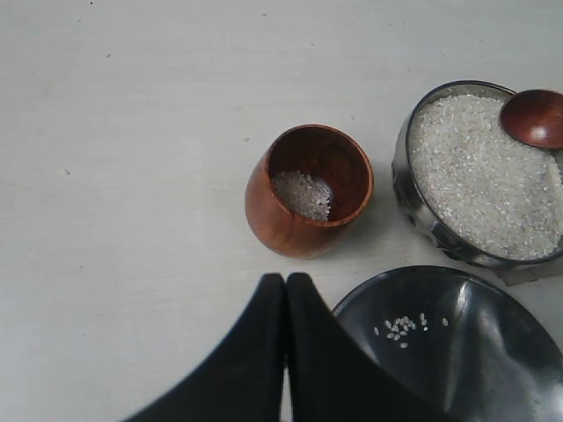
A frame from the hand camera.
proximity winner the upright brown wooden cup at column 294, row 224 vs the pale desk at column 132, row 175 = the upright brown wooden cup
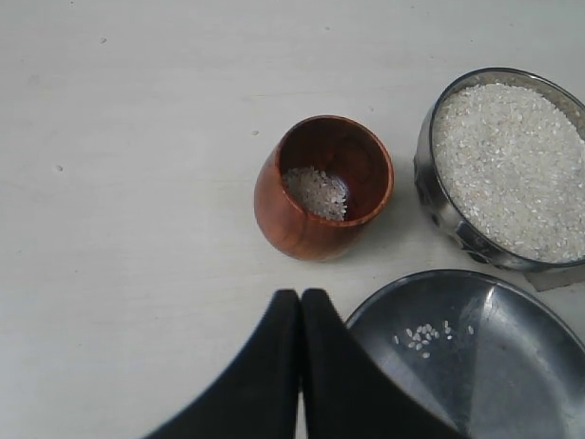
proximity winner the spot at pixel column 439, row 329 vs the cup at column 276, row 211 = the cup at column 276, row 211
